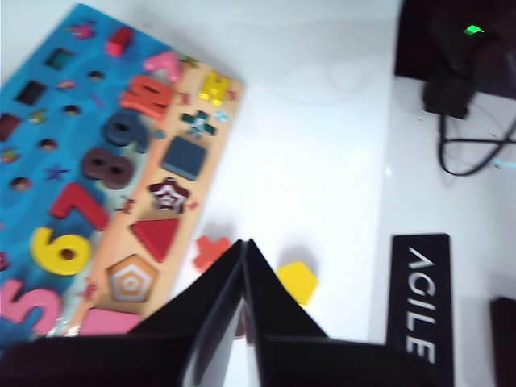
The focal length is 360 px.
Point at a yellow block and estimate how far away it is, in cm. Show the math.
Position in the image: (296, 277)
Endpoints: (286, 265), (311, 295)
Size in pixels = sqrt((311 - 286)**2 + (295 - 265)**2) = 39 px
True size ~ 4.1 cm
Depth = focal length * true size / size in pixels = 360 * 4.1 / 39 = 37.8 cm
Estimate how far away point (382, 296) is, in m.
0.470
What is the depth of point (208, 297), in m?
0.080
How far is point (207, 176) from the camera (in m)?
0.457
